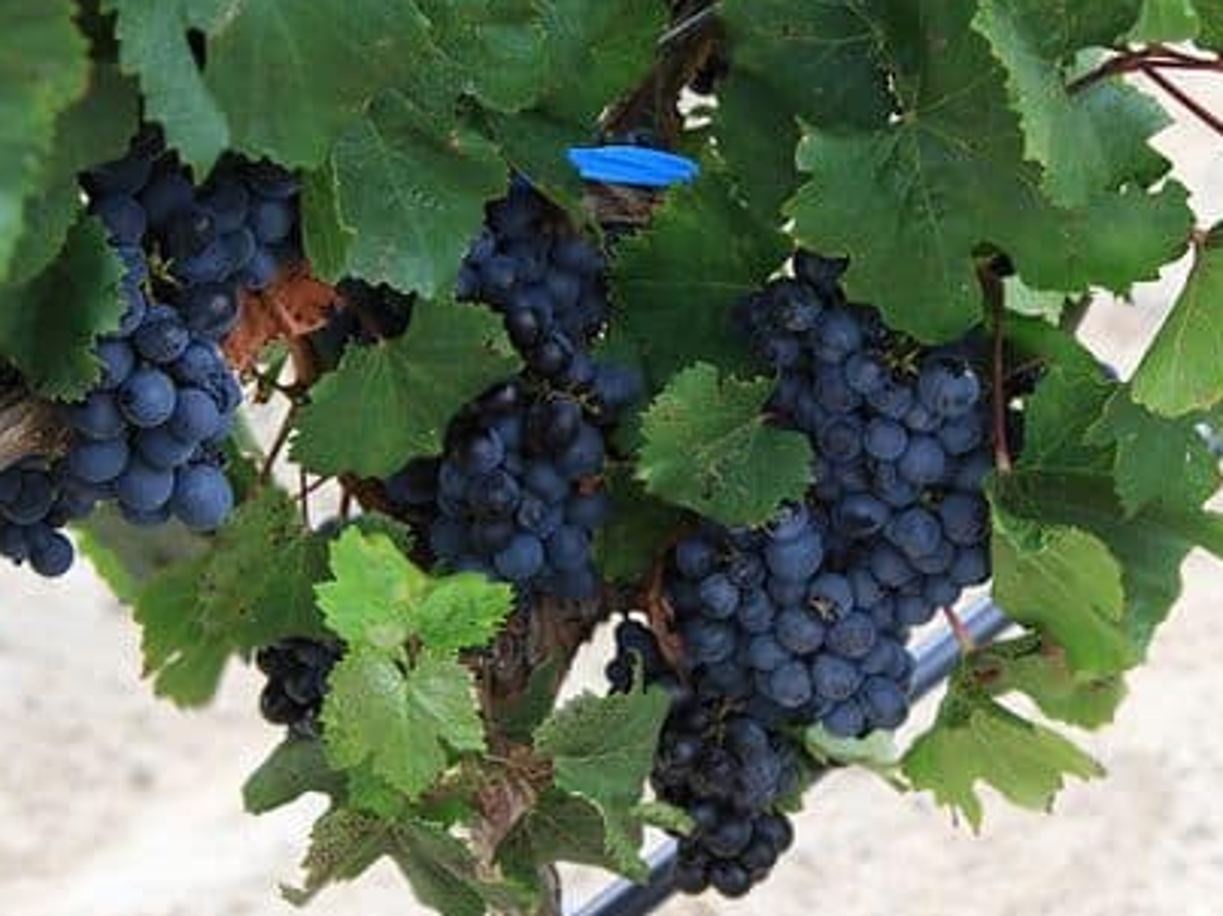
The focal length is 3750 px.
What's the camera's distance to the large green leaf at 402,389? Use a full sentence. Relative to the camera, the large green leaf at 402,389 sits at a depth of 105.4 cm.
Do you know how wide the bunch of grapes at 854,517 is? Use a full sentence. The true width of the bunch of grapes at 854,517 is 8.6 cm.
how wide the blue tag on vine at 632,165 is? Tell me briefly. The blue tag on vine at 632,165 measures 1.2 cm across.
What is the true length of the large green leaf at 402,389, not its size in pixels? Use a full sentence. Measured end to end, the large green leaf at 402,389 is approximately 6.9 cm.
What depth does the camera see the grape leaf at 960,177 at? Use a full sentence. From the viewpoint of this photo, the grape leaf at 960,177 is 101.9 cm away.
